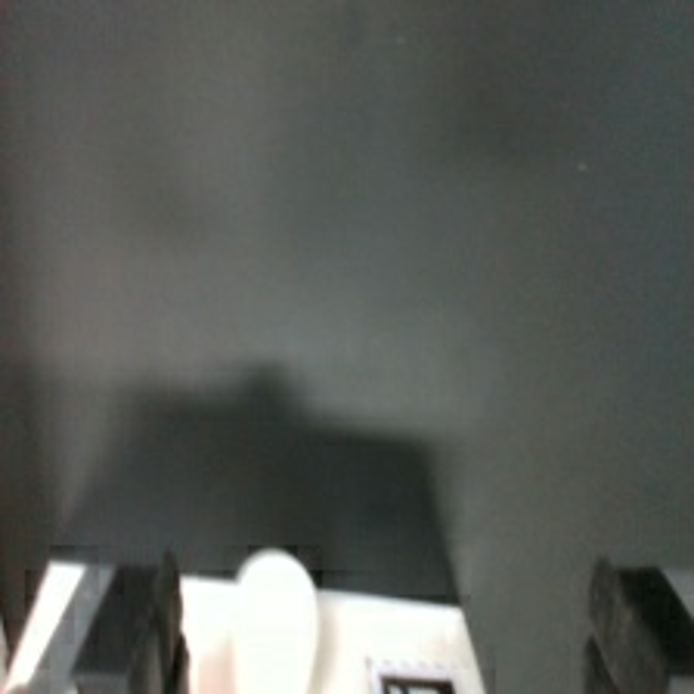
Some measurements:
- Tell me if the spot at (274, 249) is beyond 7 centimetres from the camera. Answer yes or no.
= Yes
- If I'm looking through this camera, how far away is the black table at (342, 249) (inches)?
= 4.5
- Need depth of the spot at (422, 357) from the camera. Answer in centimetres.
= 12.3
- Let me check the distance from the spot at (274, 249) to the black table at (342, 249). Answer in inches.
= 0.6
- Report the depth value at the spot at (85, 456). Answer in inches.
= 4.7
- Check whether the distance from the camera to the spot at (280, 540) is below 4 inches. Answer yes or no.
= No
